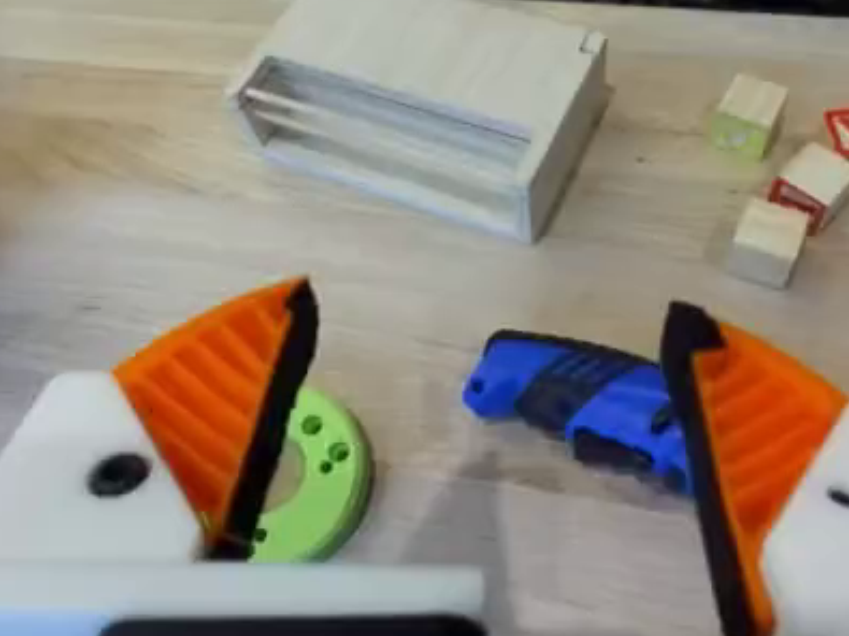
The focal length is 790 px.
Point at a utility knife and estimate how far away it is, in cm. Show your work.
Pixel: (574, 402)
Edges: (572, 452), (609, 346)
Apparent size = sqrt((609 - 572)^2 + (452 - 346)^2) = 112 px
Actual size: about 5.0 cm
Depth = focal length * actual size / apparent size = 790 * 5.0 / 112 = 35.3 cm
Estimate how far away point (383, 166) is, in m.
0.452
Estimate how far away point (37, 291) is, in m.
0.447
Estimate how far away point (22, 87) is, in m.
0.532
